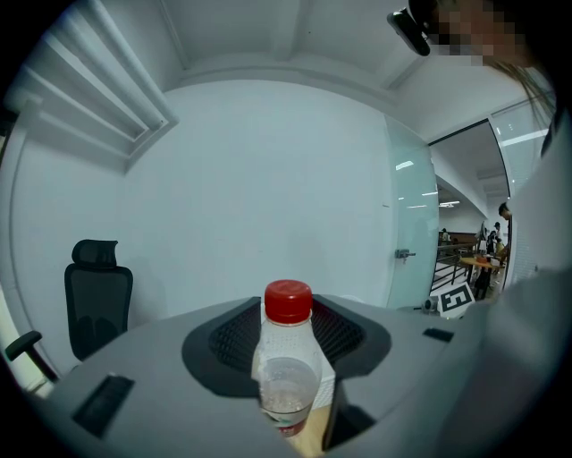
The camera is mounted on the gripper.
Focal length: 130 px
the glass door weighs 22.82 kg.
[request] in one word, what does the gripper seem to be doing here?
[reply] grasping
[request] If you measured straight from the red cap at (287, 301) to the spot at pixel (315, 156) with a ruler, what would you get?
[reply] 1071 mm
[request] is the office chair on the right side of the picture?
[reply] no, the office chair is on the left.
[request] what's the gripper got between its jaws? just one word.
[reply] bottle
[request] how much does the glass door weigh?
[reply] the glass door weighs 22.82 kg.
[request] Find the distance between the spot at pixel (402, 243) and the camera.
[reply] 1116 mm
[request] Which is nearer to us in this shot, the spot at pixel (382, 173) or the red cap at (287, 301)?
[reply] the red cap at (287, 301)
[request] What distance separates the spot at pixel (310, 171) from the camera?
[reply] 942 mm
